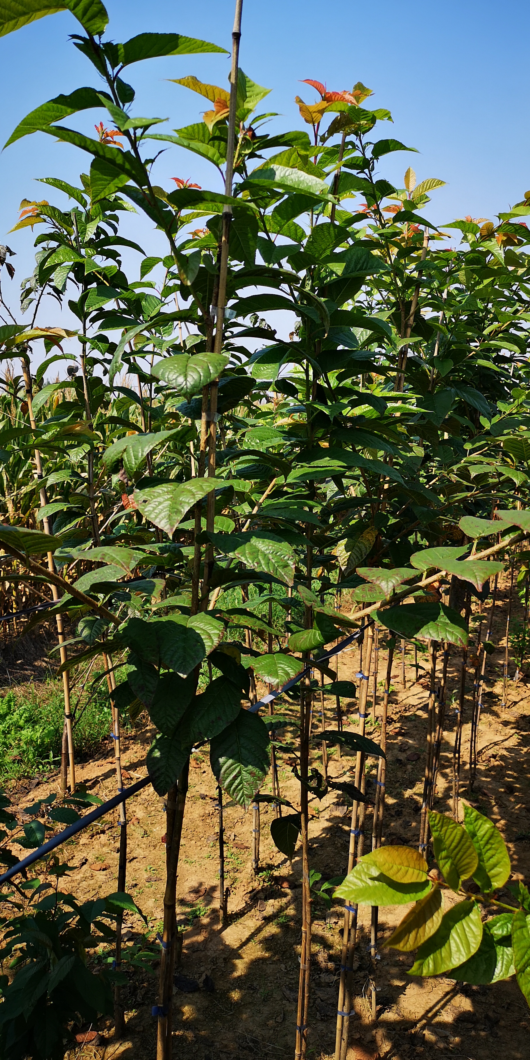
<question>Looking at this photo, what's the depth of the green leaf near (x=162, y=47) in metres? Return JSON.</question>
<answer>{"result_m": 1.28}</answer>
